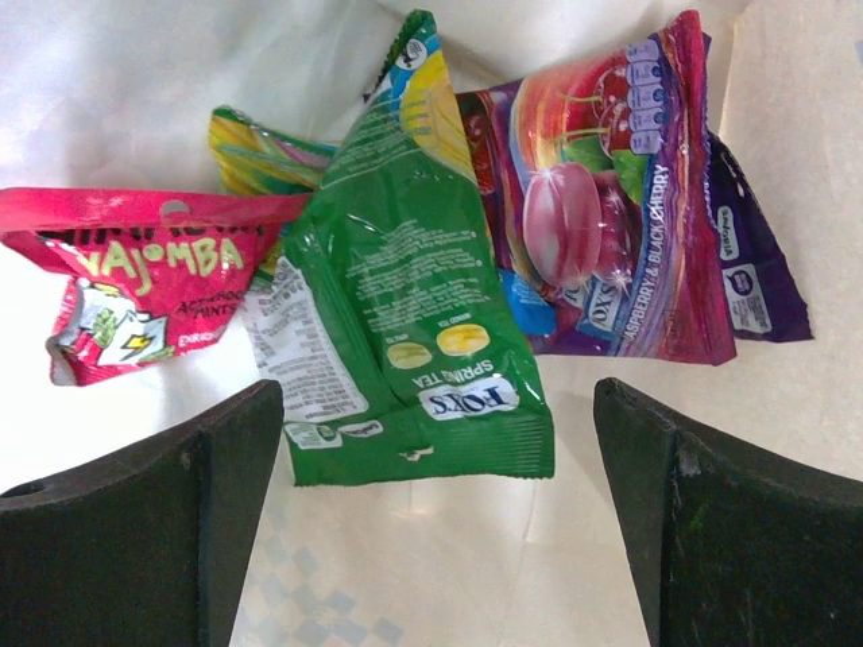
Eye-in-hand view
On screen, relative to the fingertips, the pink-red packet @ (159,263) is higher.
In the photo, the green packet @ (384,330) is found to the left of the gripper.
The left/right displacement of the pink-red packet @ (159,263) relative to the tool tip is 97 mm left.
